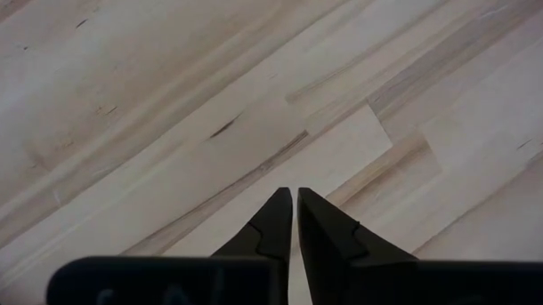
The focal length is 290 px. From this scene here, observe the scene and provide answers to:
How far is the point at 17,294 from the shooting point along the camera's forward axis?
19.9 centimetres

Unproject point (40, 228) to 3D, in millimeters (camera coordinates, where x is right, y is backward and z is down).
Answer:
(-159, -194, 53)

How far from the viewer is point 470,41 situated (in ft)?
0.731

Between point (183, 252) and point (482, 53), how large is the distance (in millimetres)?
278

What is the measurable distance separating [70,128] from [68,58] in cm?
4.5

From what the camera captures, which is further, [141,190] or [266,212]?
[141,190]

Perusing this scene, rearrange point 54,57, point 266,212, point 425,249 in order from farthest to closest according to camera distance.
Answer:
1. point 425,249
2. point 54,57
3. point 266,212

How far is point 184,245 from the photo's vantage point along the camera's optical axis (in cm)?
21.3

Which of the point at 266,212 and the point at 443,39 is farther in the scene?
the point at 443,39

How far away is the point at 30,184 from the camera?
189mm

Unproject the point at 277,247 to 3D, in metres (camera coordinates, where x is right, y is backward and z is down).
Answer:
(0.001, -0.063, 0.021)

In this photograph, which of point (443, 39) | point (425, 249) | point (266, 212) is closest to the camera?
point (266, 212)

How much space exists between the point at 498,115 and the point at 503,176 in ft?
0.179

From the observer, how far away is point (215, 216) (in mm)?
214

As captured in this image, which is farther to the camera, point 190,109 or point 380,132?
point 380,132

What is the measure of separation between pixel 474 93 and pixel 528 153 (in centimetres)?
7.9

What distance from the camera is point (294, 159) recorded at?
21.6 centimetres

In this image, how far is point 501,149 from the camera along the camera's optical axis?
24.4cm

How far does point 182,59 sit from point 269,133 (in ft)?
0.255

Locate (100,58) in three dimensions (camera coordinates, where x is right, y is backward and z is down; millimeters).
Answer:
(-111, -183, -61)

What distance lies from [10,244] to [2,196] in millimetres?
34

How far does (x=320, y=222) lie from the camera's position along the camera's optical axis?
0.248 ft

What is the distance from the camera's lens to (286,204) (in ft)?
0.291
